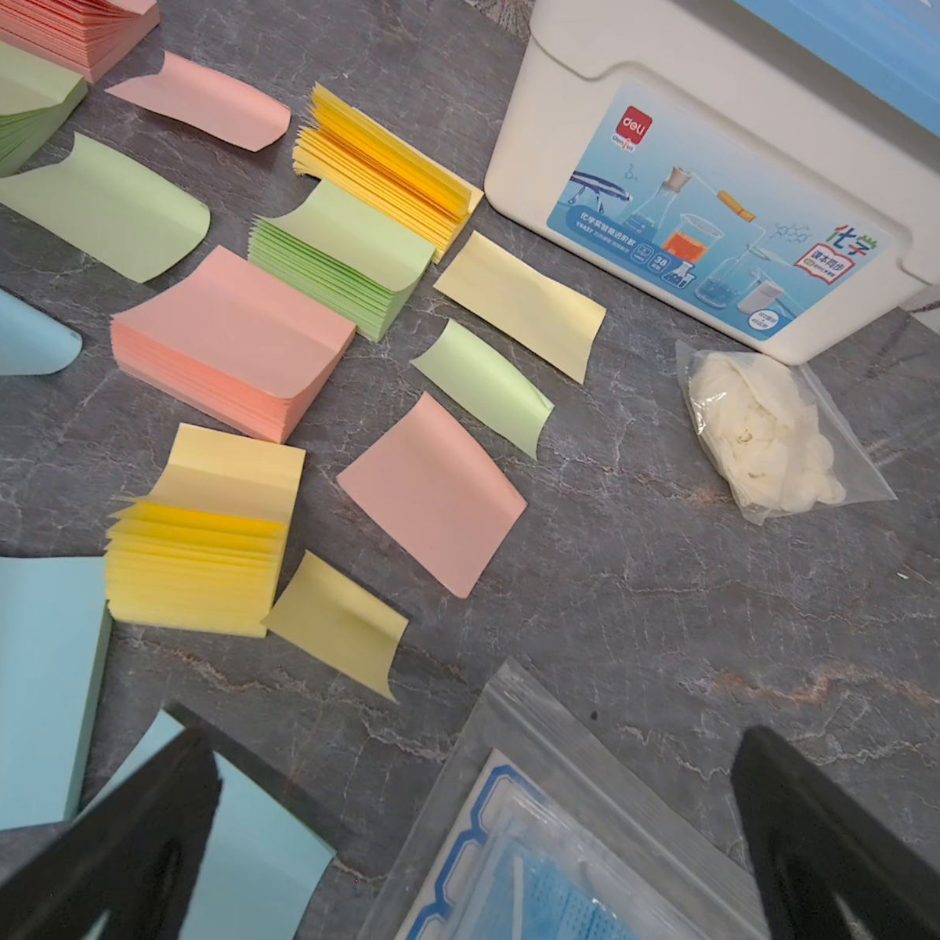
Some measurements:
To reach the blue page located at (261, 847), the hand has to go left.
Ignoring sideways offset, the blue page located at (261, 847) is ahead of the fingertips along the gripper's axis by 4.5 centimeters.
